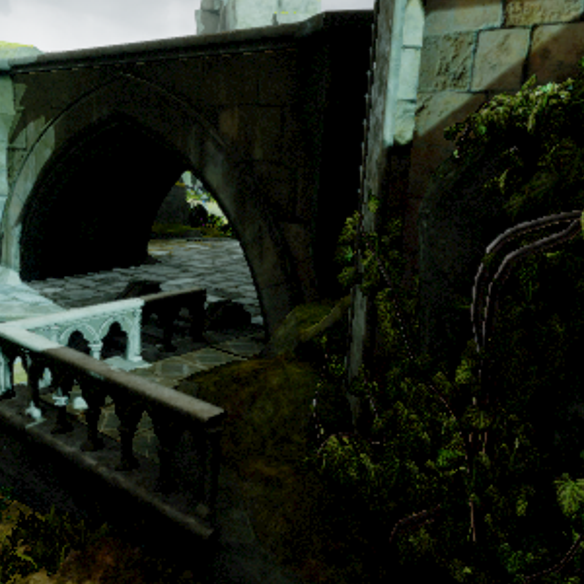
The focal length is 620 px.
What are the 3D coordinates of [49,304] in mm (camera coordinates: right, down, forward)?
(-4875, 235, 11988)

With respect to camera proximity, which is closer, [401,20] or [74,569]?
[401,20]

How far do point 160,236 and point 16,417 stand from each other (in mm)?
15299

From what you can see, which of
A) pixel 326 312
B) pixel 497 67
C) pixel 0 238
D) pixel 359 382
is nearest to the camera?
pixel 497 67

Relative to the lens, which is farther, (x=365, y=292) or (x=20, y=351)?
(x=20, y=351)

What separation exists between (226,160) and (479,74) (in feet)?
17.3

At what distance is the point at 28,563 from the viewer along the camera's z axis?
19.7 ft

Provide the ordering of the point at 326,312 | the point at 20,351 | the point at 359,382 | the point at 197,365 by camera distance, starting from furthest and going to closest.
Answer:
the point at 197,365
the point at 326,312
the point at 20,351
the point at 359,382

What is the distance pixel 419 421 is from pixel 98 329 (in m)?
5.21

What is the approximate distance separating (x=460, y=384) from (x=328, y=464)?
4.83 ft

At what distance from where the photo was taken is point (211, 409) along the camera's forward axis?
5.48 metres

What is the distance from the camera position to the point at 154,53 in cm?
1037

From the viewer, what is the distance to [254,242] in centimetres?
962

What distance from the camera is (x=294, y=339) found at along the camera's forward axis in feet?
24.0

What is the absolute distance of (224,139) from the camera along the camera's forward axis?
9.81m

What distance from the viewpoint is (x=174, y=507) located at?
560 centimetres

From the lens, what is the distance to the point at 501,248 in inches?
175

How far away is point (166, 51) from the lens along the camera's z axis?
10195 millimetres

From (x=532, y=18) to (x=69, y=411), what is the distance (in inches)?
241

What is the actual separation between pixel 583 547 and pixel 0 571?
16.0 ft

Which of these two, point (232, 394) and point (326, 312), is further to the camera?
point (326, 312)

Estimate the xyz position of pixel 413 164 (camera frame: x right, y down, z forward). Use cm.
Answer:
(103, -112, 553)

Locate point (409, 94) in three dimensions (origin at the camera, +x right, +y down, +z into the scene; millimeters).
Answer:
(979, -1705, 5412)
